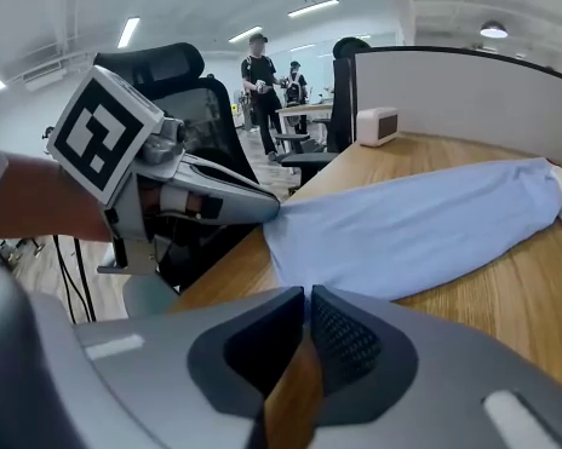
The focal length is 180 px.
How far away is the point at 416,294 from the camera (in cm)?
9.9

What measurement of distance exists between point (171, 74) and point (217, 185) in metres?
0.616

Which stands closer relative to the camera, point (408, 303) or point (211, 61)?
point (408, 303)

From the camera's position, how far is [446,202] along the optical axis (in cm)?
15.6

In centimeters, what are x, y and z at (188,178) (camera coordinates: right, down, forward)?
(-6.9, -3.2, 12.8)

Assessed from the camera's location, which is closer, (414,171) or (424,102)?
(414,171)

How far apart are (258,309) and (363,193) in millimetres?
181

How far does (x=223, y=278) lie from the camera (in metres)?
0.145

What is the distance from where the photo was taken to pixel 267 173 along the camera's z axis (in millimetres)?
2334

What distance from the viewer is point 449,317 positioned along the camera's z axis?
8.0cm

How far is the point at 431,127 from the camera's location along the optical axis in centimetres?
36.2

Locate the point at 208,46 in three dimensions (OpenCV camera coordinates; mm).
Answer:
(-2276, -4915, 3703)

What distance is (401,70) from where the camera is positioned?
318 mm

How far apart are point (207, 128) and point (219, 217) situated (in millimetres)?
568

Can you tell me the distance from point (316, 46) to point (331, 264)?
5761 mm

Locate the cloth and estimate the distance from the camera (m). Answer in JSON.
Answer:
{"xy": [419, 230], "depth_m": 0.138}

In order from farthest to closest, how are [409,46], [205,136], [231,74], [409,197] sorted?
[231,74]
[205,136]
[409,46]
[409,197]

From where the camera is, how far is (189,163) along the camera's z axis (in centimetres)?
15.4
